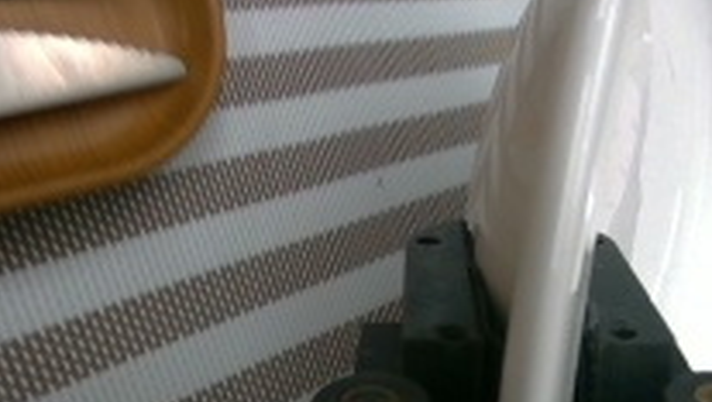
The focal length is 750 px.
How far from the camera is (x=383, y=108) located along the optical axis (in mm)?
206

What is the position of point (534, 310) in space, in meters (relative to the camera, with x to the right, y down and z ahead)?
(0.019, 0.011, 0.075)

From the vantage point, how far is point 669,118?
0.16 metres

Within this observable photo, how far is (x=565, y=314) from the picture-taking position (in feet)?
0.25

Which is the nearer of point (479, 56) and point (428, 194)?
point (428, 194)

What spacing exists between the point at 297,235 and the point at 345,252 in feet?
0.05

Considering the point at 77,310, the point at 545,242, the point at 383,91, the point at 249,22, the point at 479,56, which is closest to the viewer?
the point at 545,242

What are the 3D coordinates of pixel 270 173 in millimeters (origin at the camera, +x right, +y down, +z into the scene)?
(-19, -6, 179)

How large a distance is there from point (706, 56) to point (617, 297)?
0.10 meters

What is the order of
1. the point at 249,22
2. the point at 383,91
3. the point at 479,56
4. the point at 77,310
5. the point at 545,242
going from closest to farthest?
the point at 545,242
the point at 77,310
the point at 249,22
the point at 383,91
the point at 479,56

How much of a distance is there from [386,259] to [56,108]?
87 millimetres

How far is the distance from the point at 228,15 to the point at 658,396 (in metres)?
0.14

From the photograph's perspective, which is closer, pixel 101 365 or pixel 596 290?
pixel 596 290

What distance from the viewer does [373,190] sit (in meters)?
0.20

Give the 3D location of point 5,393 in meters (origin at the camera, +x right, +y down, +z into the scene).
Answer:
(-0.060, 0.033, 0.134)

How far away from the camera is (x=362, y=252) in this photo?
190 millimetres

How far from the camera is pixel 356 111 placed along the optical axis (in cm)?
20.0

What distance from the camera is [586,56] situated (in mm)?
75

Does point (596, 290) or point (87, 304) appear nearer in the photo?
point (596, 290)

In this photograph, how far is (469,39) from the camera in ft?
0.78

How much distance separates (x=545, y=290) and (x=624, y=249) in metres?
0.09

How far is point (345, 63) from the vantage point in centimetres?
20.2
